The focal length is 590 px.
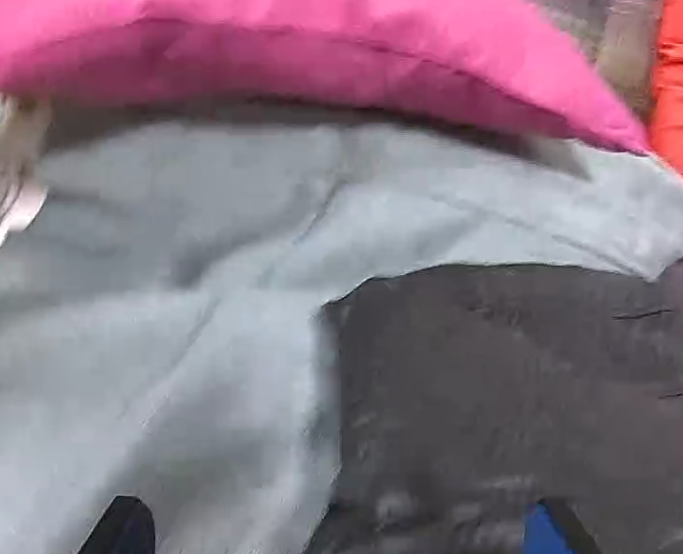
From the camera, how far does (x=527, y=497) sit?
17.8cm

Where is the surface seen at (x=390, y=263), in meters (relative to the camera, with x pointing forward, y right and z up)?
(0.322, 0.027, 0.008)

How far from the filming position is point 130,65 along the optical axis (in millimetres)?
262

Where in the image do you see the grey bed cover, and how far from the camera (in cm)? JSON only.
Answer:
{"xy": [53, 383], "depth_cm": 24.1}

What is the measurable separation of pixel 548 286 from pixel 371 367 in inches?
5.32

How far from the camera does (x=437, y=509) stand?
0.566 feet

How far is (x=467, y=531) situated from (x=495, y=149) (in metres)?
0.273

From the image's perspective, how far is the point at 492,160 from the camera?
36.8 cm

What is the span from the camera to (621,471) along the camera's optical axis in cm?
19.1

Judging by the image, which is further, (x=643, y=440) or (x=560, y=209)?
(x=560, y=209)

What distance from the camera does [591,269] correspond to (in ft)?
1.069

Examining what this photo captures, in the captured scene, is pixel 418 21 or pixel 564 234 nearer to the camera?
pixel 418 21

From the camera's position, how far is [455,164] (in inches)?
14.21

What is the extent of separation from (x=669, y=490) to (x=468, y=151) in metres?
0.248

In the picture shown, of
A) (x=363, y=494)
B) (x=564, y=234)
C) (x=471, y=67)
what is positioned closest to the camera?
(x=363, y=494)

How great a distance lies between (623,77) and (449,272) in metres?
0.574

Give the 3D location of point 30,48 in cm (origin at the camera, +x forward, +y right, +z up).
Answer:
(23.7, -14.8, 11.5)

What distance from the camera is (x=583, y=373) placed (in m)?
0.238
